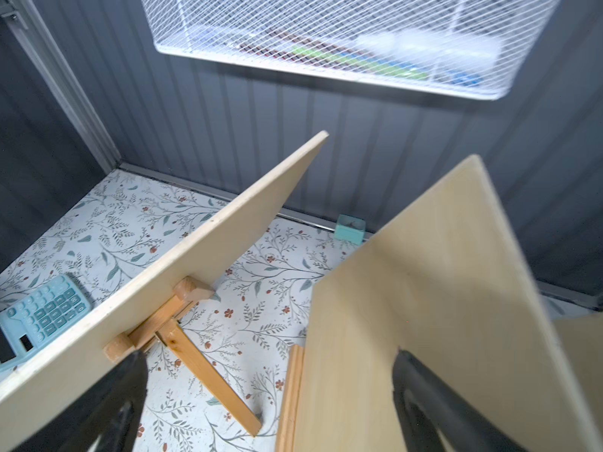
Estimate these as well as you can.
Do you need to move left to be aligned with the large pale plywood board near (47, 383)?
Yep
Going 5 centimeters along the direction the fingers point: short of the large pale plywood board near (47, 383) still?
Nope
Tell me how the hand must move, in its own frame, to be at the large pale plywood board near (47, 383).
14.0 centimeters left / 6.5 centimeters down / 3.4 centimeters forward
